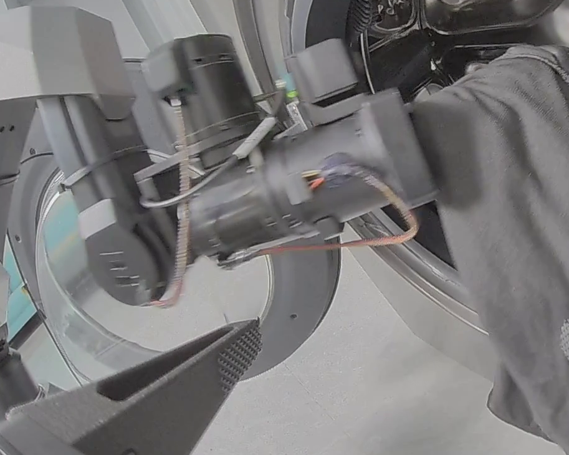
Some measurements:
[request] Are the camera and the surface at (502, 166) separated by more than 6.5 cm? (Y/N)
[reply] Y
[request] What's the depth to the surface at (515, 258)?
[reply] Approx. 12.4 cm
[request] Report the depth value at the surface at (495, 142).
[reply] Approx. 11.8 cm
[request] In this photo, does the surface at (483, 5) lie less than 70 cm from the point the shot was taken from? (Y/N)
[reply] Y
